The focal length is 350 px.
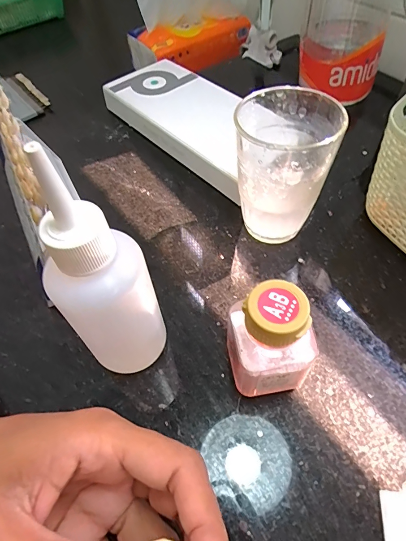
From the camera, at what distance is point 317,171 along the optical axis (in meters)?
0.214

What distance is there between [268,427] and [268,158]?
15.5 centimetres

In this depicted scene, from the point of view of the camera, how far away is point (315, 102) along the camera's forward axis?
23.1 cm

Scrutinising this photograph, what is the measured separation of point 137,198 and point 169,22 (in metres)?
0.365

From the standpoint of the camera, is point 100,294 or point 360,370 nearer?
point 100,294

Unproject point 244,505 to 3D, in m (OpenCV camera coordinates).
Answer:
(0.021, 0.120, 0.179)

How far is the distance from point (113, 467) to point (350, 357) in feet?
0.504

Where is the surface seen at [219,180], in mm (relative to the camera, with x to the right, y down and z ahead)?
(18, -99, 387)

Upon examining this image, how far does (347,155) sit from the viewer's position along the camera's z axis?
1.084 ft

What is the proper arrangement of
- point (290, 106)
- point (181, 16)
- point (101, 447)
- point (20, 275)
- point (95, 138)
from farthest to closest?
point (181, 16)
point (95, 138)
point (20, 275)
point (290, 106)
point (101, 447)

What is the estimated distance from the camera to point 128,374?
217mm

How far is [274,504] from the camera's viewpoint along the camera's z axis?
178mm

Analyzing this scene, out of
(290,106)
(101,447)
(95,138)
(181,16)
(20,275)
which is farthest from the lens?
(181,16)

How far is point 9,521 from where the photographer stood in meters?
0.125

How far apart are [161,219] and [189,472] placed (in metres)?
0.207

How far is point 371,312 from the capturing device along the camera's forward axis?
23.8 cm

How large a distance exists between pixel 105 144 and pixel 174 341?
24.6 centimetres

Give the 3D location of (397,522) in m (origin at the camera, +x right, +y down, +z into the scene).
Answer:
(0.092, 0.120, 0.166)

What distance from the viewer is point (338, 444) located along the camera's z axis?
0.632 ft

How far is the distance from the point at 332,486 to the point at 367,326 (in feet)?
0.328

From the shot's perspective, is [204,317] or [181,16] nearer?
[204,317]

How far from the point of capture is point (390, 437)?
19.3 centimetres

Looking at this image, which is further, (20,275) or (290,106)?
(20,275)
